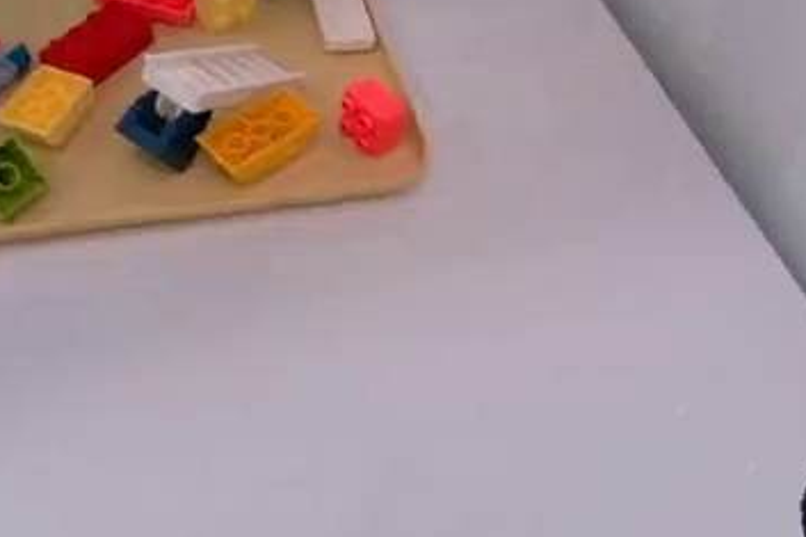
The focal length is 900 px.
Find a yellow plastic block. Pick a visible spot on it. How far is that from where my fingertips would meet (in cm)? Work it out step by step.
Where the fingertips would meet: pixel (388, 485), depth ≈ 9.5 cm
Yellow plastic block: pixel (266, 135), depth ≈ 48.9 cm
Forward = object depth - fingertip depth = 48.9 - 9.5 = 39.4 cm
Right of the fingertips ≈ -6.4 cm
Down from the fingertips ≈ -4.6 cm
Total distance = √(forward² + right² + down²) = √(39.4² + (-6.4)² + (-4.6)²) = 40.2 cm
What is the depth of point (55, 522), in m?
0.361
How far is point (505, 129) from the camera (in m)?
0.552
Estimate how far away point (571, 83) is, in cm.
58.9
